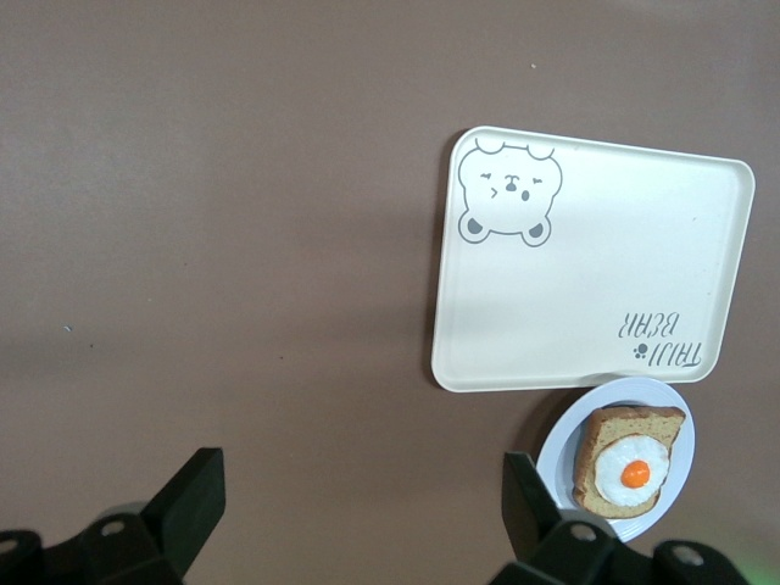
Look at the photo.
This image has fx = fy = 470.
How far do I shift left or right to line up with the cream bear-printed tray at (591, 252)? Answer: Best guess: 22.5 cm right.
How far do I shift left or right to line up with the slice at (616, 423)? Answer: Best guess: 25.4 cm right.
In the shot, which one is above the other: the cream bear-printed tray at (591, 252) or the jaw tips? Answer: In the shot, the cream bear-printed tray at (591, 252) is above the jaw tips.
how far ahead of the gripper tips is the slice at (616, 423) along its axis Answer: Approx. 34.4 cm.
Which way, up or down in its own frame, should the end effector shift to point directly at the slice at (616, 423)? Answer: Shift down.
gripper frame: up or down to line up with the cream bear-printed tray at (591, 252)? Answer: You'd move up.
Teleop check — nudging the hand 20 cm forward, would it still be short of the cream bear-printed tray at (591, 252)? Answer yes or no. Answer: Yes
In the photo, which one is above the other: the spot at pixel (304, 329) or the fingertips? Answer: The spot at pixel (304, 329) appears above the fingertips in the photo.
